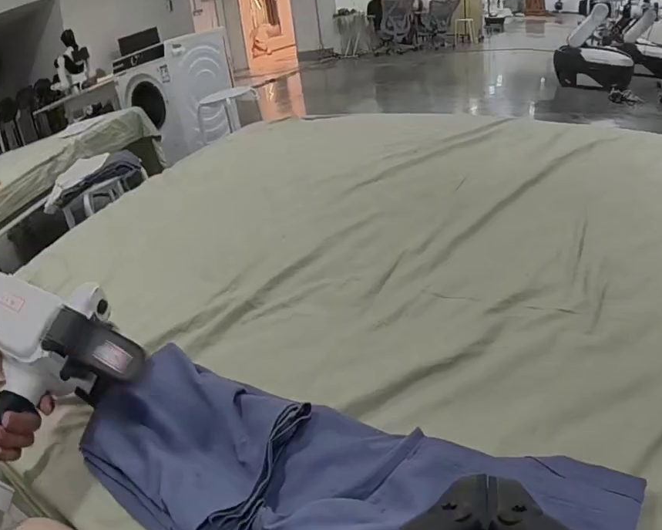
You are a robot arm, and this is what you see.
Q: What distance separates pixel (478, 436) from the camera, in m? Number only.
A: 0.31
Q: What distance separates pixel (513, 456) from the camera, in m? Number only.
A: 0.28
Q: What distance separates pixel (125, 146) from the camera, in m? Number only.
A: 1.98
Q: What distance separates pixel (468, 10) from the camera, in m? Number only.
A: 6.70
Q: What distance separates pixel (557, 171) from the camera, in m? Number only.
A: 0.70
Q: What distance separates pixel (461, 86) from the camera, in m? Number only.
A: 4.00
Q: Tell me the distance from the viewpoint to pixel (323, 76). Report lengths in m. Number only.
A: 5.71
